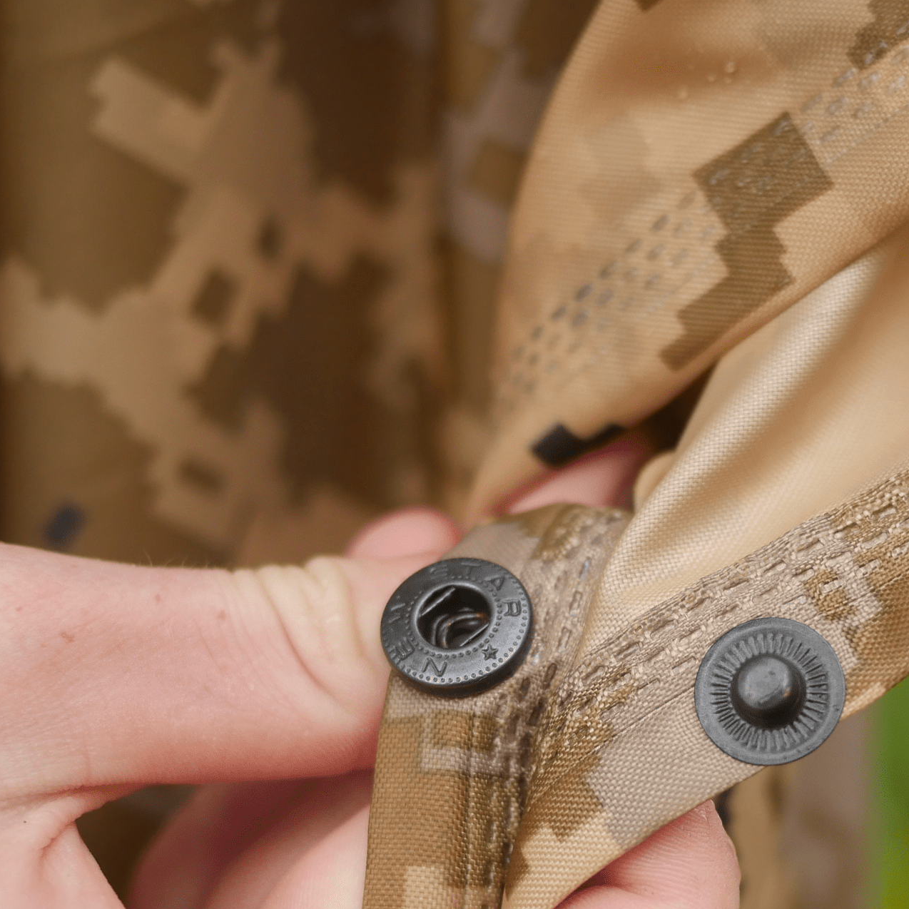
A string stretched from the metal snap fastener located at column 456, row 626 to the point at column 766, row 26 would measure 67 millimeters.
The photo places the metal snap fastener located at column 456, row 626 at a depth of 155 millimeters.
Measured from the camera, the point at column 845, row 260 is 157 millimeters away.
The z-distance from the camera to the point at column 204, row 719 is 151 millimeters.
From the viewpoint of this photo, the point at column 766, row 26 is 156 millimeters away.
